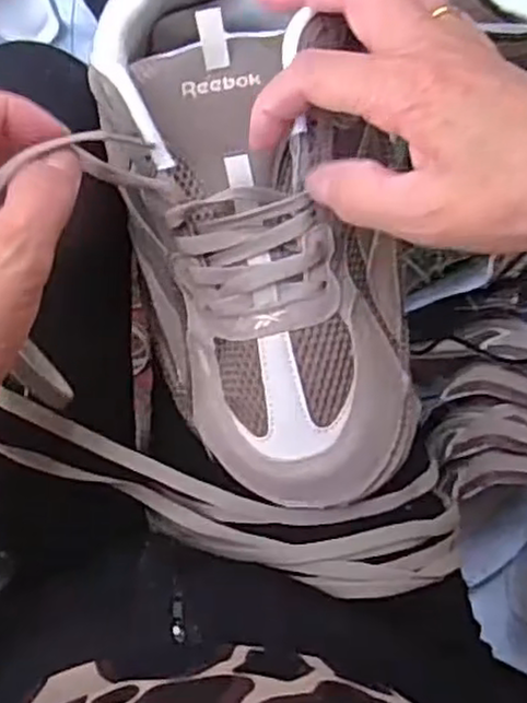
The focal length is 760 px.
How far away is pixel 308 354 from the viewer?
0.33m

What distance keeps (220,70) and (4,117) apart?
9.7 centimetres

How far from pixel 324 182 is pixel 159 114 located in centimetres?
8.3

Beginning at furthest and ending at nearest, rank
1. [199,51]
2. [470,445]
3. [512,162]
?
[470,445]
[199,51]
[512,162]

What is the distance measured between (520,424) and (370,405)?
0.43 m

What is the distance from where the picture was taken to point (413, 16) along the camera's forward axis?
27.1 cm

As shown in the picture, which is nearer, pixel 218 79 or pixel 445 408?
pixel 218 79

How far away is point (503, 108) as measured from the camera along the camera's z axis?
9.78 inches

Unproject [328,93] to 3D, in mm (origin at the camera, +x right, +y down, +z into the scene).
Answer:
(23, -92, 268)

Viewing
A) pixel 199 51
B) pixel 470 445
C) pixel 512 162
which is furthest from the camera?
pixel 470 445

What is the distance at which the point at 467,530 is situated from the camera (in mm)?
848

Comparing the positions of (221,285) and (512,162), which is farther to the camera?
(221,285)

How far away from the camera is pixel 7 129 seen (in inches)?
10.79

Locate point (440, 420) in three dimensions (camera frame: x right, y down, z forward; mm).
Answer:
(172, 66, 768)

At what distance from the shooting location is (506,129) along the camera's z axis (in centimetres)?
24.7

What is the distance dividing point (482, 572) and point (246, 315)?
62.5 cm

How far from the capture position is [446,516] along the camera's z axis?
40.7cm

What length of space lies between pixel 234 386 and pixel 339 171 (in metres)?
0.11

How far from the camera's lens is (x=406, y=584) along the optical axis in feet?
1.23

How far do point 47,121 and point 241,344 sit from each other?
12.1 cm

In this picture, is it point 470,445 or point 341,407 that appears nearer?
point 341,407

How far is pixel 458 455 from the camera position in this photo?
0.74 m

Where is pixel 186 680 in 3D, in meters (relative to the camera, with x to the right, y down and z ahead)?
(-0.027, 0.111, 0.265)
